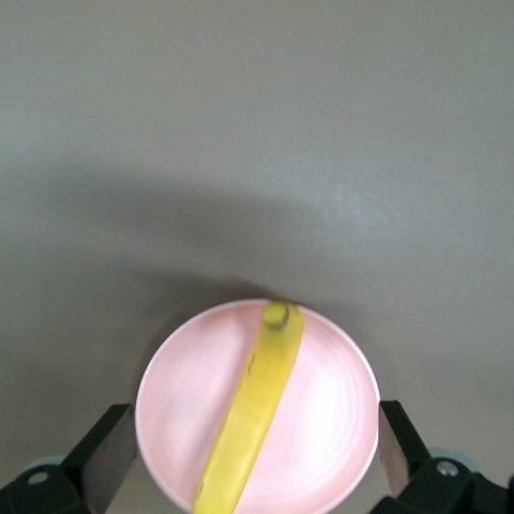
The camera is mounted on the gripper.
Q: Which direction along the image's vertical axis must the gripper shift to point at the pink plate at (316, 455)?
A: down
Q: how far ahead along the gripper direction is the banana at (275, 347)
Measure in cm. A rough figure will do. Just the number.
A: 14
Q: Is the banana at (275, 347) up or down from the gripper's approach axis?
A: down
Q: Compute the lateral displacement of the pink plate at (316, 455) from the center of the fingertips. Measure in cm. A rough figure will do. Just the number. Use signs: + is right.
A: 4
